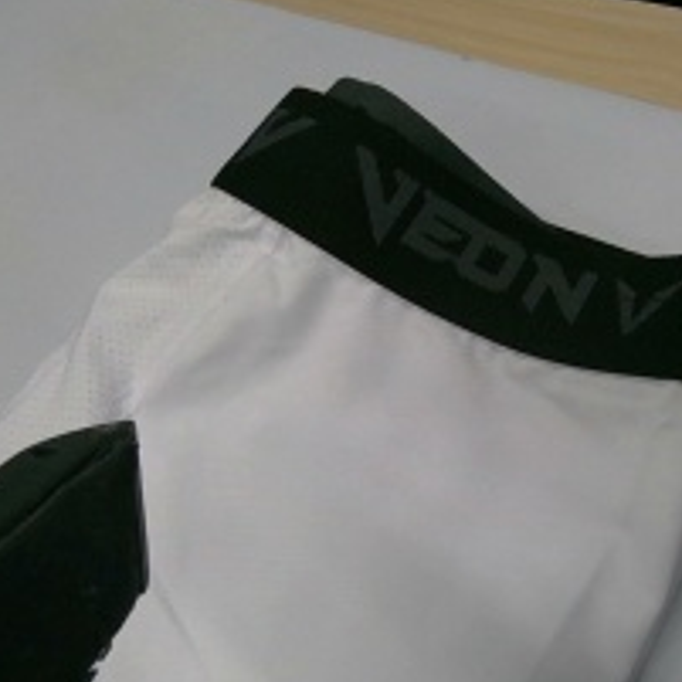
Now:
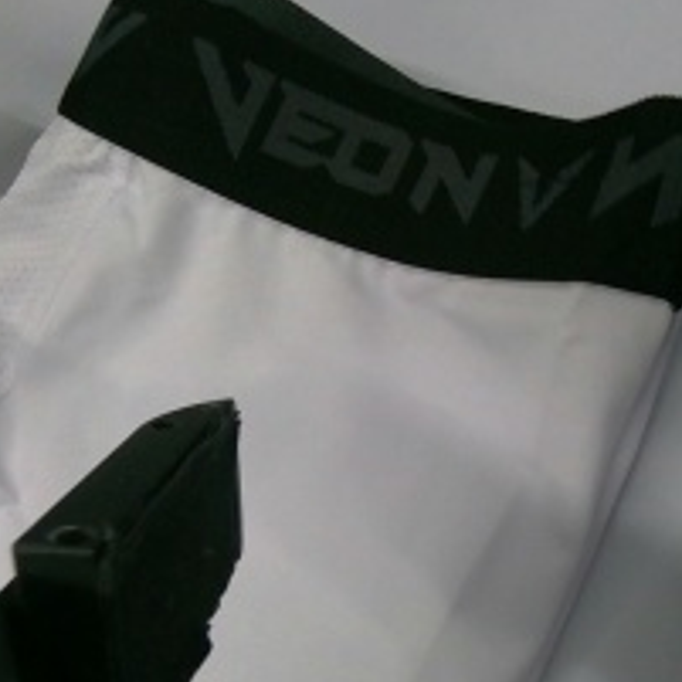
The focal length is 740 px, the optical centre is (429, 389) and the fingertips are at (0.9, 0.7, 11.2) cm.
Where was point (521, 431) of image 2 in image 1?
[613, 497]
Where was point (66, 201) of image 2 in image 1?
[214, 259]
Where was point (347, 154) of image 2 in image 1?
[472, 255]
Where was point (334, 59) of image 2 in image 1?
[469, 180]
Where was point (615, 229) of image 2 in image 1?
out of view
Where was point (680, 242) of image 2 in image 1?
out of view
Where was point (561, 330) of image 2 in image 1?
[656, 417]
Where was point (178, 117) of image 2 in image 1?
[331, 204]
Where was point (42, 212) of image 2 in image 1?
[189, 264]
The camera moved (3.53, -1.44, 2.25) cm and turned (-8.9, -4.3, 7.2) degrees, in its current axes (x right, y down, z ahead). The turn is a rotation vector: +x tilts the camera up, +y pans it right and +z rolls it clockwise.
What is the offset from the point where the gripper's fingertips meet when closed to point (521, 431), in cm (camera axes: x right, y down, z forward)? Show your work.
Same point in image 1: (613, 497)
Lens distortion: small
With the camera's turn undone = (613, 497) rotated by (8.9, 4.3, -7.2) degrees = (677, 355)
Parallax in x = 677 − 521 = 156 px
Pixels from centre = 677 − 429 = 248 px
Depth = (focal length × move right − pixels from centre × move ahead) ÷ parallax = (740 × 3.53 − 248 × 2.25) ÷ 156 = (2612.2 − 558) ÷ 156 = 2054.2 ÷ 156 = 13.2 cm
Right of the camera = (x − centre x) × depth ÷ focal length = (521 − 429) × 13.2 ÷ 740 = 1.6 cm
Down from the camera = (y − centre y) × depth ÷ focal length = (431 − 389) × 13.2 ÷ 740 = 0.7 cm
Offset = (right, down, depth) − fingertips = (1.6, 0.7, 13.2) − (0.9, 0.7, 11.2) = (0.7, 0.0, 2.0) cm
Between the fingers? no
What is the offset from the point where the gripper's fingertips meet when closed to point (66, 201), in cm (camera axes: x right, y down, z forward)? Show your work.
Same point in image 1: (214, 259)
Lens distortion: small
With the camera's turn undone = (214, 259) rotated by (8.9, 4.3, -7.2) degrees = (244, 166)
Parallax in x = 244 − 66 = 178 px
Pixels from centre = 244 − 429 = -185 px
Depth = (focal length × move right − pixels from centre × move ahead) ÷ parallax = (740 × 3.53 − (-185) × 2.25) ÷ 178 = (2612.2 − (-416.25)) ÷ 178 = 3028.45 ÷ 178 = 17.0 cm
Right of the camera = (x − centre x) × depth ÷ focal length = (66 − 429) × 17.0 ÷ 740 = -8.3 cm
Down from the camera = (y − centre y) × depth ÷ focal length = (201 − 389) × 17.0 ÷ 740 = -4.3 cm
Offset = (right, down, depth) − fingertips = (-8.3, -4.3, 17.0) − (0.9, 0.7, 11.2) = (-9.2, -5.0, 5.8) cm
Between the fingers? no
